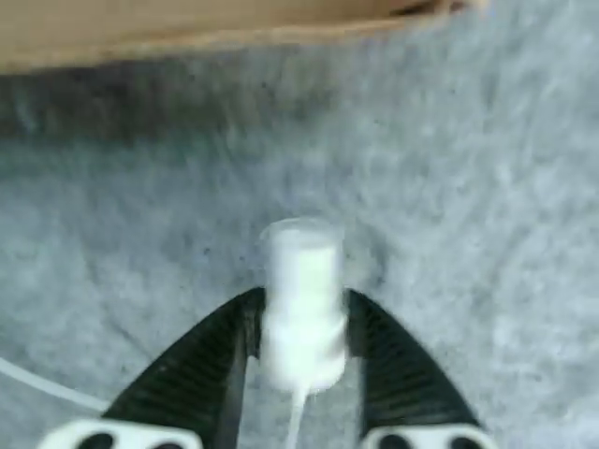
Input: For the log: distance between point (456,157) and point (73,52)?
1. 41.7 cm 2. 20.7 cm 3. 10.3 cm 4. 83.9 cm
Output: 3. 10.3 cm
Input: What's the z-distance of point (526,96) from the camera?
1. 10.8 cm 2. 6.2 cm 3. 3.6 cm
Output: 1. 10.8 cm
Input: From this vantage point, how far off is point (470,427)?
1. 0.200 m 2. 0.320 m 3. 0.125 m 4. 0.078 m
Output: 4. 0.078 m
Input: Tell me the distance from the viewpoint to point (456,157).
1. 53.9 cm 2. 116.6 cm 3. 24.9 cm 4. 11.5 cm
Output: 4. 11.5 cm
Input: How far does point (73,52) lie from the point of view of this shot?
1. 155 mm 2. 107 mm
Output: 2. 107 mm
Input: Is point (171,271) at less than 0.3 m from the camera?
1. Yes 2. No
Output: 1. Yes
